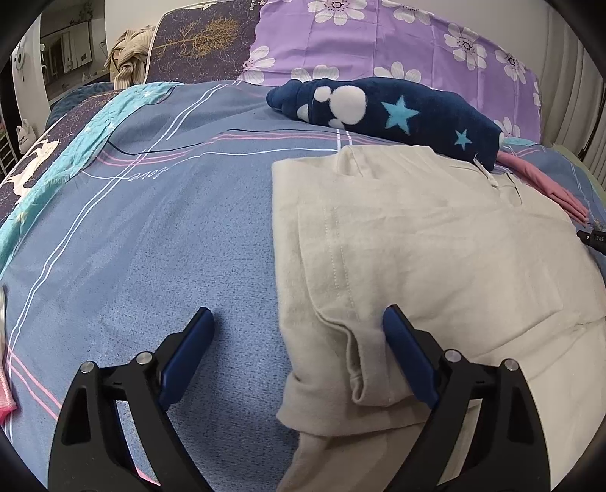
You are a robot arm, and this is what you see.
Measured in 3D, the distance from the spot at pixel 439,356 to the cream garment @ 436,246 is 8.3 cm.
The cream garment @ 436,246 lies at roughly 12.9 cm from the camera.
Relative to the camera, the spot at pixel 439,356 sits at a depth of 6.6 cm.
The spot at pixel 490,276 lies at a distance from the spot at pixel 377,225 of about 8.8 cm.
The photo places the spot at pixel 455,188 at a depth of 18.0 cm.
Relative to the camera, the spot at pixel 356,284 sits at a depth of 11.0 cm.
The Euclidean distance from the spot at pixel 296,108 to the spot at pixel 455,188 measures 28.4 cm.
